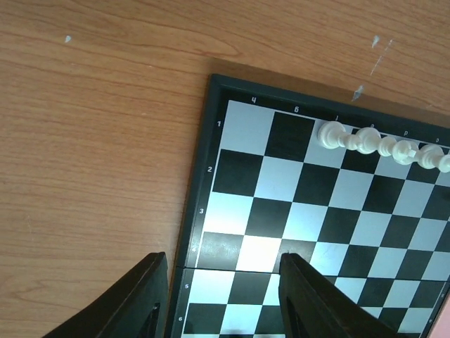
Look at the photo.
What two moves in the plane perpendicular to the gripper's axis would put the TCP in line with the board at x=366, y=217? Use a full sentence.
The sideways and vertical offset from the gripper's axis to the board at x=366, y=217 is 11.9 cm right and 6.0 cm down.
